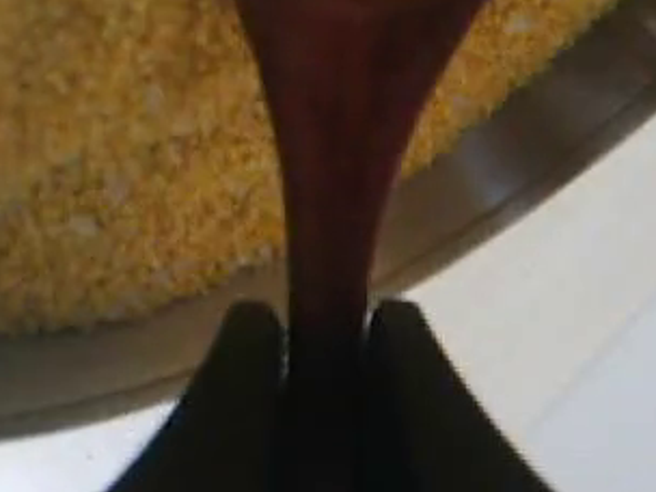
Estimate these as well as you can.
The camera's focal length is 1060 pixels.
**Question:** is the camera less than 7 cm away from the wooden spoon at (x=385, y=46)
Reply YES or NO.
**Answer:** NO

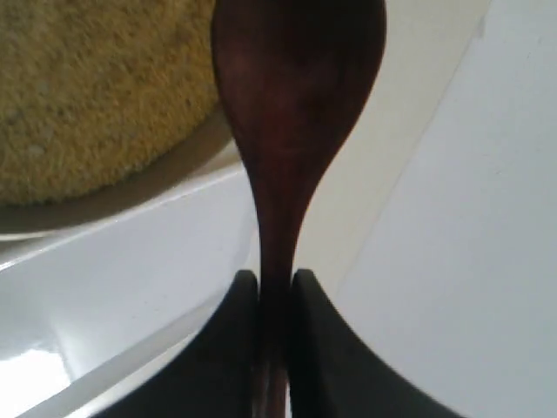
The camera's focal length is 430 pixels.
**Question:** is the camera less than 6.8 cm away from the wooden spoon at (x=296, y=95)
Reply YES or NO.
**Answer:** NO

